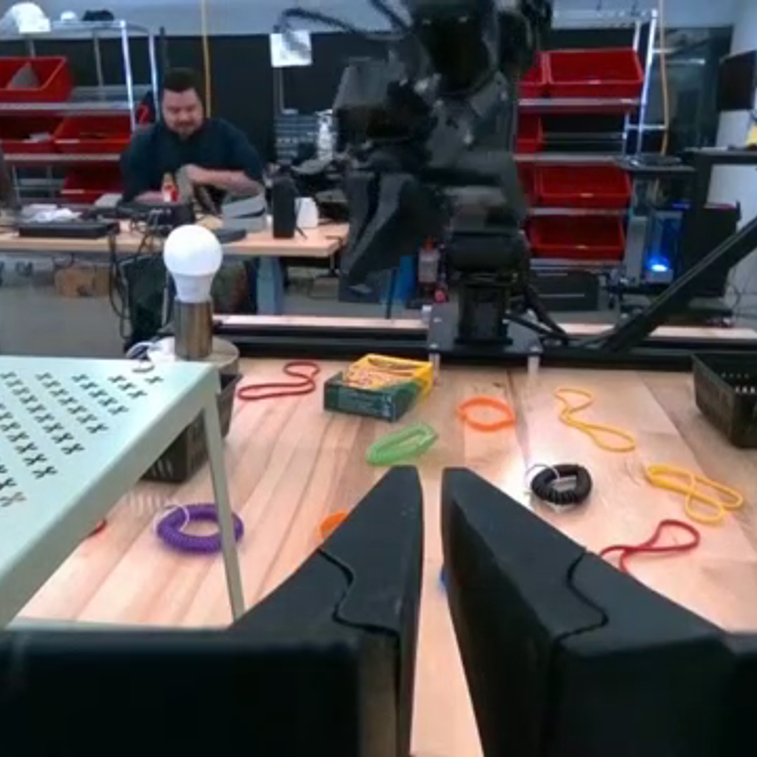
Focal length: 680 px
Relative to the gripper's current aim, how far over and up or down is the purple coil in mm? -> left by 118mm, then down by 184mm
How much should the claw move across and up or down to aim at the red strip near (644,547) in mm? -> right by 160mm, then down by 185mm
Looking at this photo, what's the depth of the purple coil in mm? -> 425mm
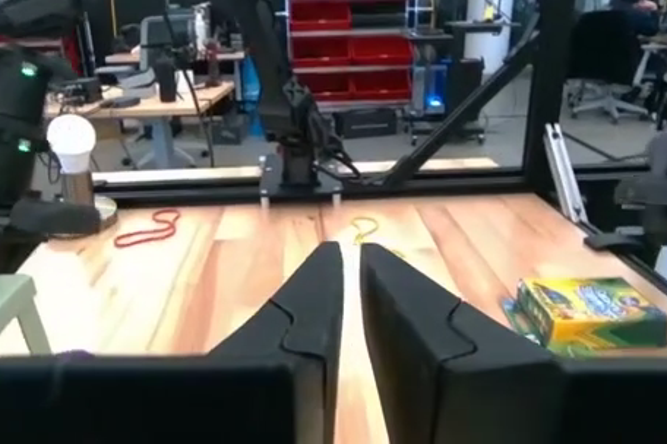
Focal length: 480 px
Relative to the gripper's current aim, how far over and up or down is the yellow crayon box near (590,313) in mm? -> right by 227mm, then down by 183mm
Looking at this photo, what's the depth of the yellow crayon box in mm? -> 399mm
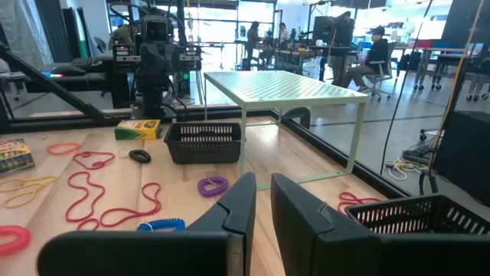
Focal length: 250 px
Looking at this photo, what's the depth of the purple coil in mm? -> 434mm
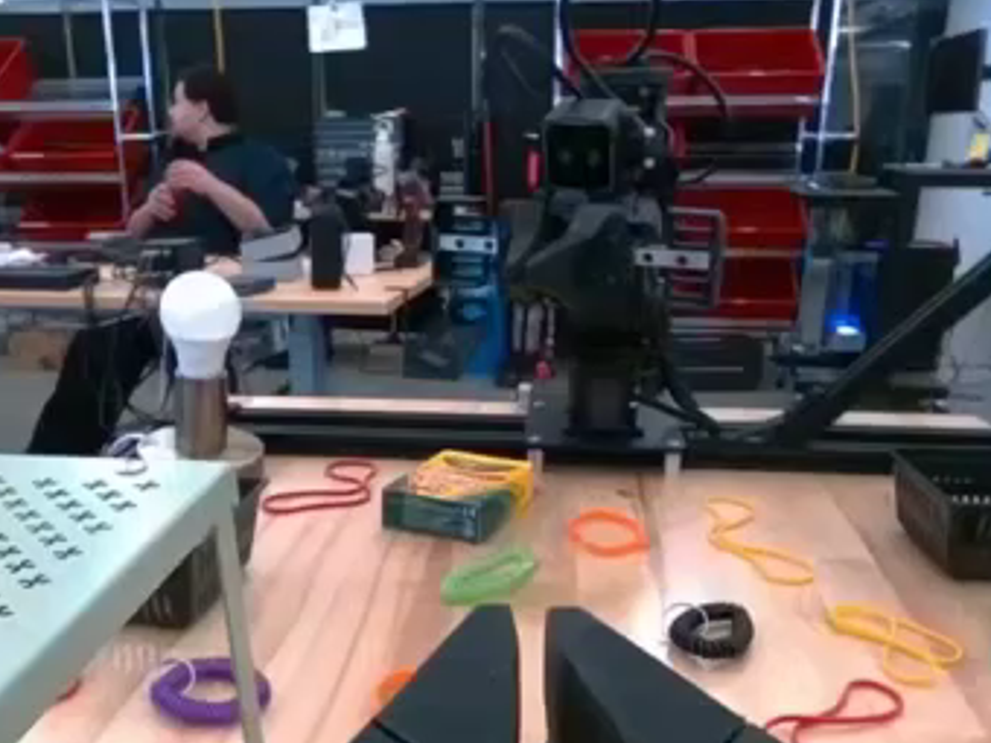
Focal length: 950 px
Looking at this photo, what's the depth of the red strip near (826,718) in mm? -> 424mm
